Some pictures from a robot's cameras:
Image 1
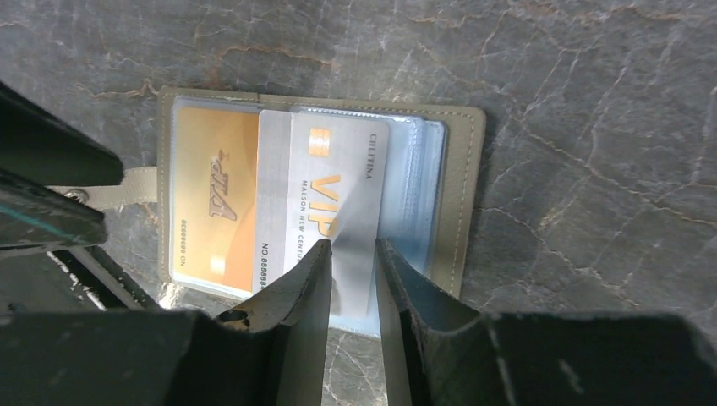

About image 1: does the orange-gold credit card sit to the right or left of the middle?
left
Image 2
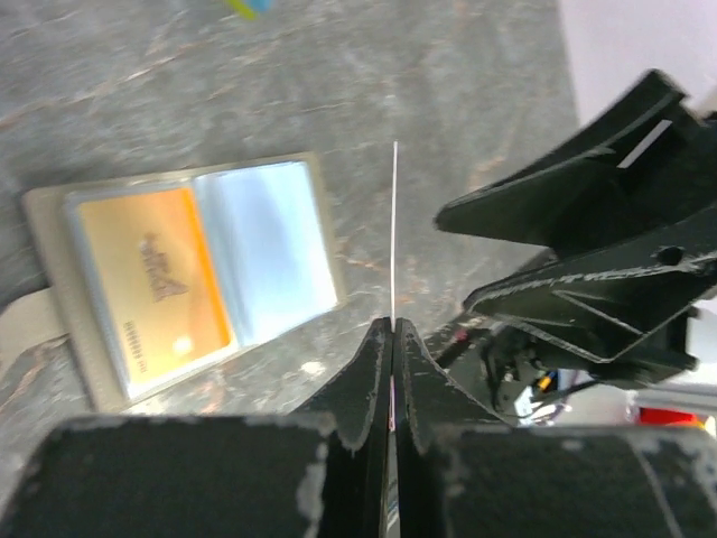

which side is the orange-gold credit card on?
left
